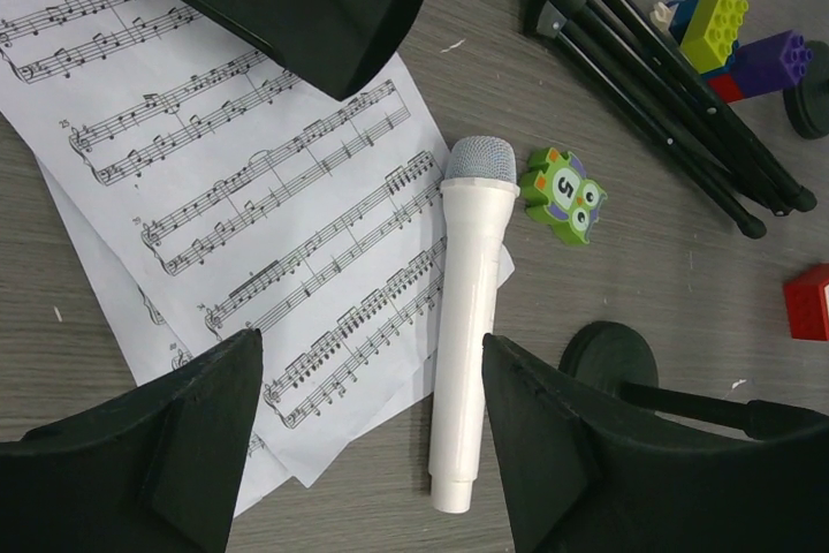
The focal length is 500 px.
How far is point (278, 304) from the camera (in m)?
0.277
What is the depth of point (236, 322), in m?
0.266
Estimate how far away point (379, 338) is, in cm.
30.7
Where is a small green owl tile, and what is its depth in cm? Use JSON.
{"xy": [563, 196], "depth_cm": 36.2}
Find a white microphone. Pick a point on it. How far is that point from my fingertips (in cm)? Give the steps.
Where the fingertips would meet: pixel (370, 339), depth ≈ 14.9 cm
White microphone: pixel (478, 189), depth ≈ 29.4 cm
Ahead = object depth - fingertip depth = 29.4 - 14.9 = 14.5 cm
Right of the fingertips ≈ 6.2 cm
Down from the fingertips ≈ -7.1 cm
Straight-line distance = √(ahead² + right² + down²) = √(14.5² + 6.2² + (-7.1)²) = 17.3 cm
